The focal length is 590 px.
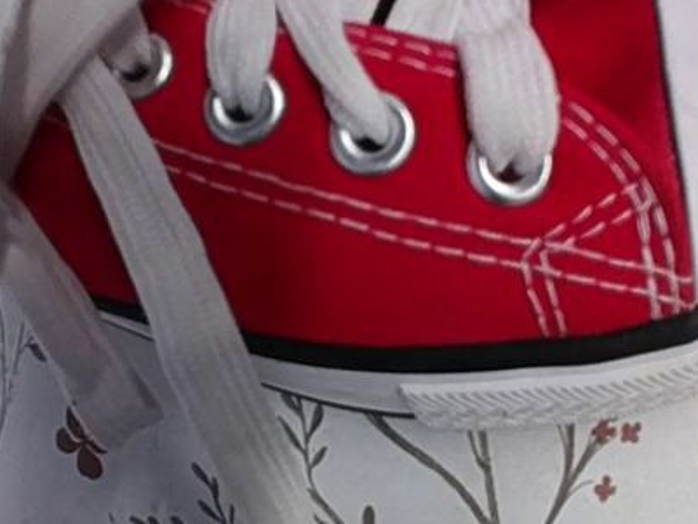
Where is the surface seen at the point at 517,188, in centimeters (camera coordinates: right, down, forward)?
(1.9, -0.8, 6.5)

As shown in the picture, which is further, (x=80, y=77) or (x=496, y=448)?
(x=496, y=448)

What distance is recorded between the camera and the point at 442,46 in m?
0.069

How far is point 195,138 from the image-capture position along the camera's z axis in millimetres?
71

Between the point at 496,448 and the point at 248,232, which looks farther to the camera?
the point at 496,448

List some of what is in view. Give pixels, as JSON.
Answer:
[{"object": "white lace", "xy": [197, 378]}]

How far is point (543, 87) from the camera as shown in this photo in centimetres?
6.3

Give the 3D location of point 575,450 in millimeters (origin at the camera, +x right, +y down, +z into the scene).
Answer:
(39, 32, 93)

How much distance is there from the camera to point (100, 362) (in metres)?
0.080

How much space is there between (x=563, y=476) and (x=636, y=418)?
0.63 inches

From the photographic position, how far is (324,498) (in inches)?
3.92

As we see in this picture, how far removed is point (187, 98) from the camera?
0.232 feet

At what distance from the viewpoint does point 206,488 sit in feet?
0.344

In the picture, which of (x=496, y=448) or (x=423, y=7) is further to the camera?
(x=496, y=448)

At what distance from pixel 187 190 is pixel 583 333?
0.169 ft

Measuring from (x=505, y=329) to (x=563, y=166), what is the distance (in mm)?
20

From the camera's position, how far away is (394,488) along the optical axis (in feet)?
0.320

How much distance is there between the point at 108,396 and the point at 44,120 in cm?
4.2
